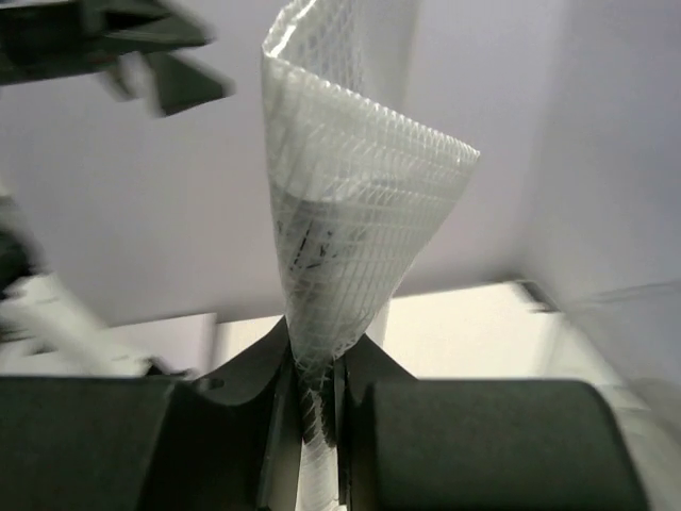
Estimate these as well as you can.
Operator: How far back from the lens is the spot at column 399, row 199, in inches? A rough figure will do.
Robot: ~4 inches
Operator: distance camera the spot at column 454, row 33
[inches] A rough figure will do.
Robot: ~28 inches
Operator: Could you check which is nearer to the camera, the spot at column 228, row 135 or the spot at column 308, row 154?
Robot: the spot at column 308, row 154
